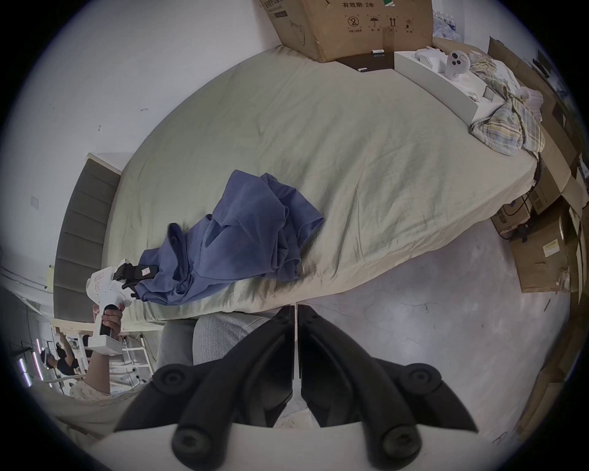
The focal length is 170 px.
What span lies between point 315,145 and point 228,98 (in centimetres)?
45.7

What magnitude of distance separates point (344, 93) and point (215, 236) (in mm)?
407

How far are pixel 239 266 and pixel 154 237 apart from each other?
35.8 cm

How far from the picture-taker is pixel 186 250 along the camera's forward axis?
29.2 cm

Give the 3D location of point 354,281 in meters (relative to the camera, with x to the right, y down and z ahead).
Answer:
(0.100, 0.076, 0.275)

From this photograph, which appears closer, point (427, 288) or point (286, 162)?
point (286, 162)

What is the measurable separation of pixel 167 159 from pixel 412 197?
70.5 cm

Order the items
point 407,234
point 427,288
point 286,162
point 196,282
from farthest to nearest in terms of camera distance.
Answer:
point 427,288, point 286,162, point 196,282, point 407,234

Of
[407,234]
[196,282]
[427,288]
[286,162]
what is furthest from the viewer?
[427,288]

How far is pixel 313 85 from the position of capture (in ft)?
1.120

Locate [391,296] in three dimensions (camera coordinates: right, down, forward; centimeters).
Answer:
(36.9, 23.1, 57.0)

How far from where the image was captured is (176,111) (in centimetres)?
67.7

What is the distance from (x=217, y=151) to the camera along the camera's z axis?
0.368 m

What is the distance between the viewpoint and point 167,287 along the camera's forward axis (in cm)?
26.7

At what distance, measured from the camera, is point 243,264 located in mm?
197

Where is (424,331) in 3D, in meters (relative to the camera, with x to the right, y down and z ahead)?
(0.504, 0.373, 0.484)

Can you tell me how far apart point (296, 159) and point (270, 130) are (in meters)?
0.117

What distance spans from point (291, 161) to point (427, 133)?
264mm

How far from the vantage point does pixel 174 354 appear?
25.3 centimetres

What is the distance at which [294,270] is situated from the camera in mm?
229

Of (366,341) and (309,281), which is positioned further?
(366,341)

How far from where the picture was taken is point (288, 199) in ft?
0.779

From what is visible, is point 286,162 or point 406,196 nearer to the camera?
point 406,196
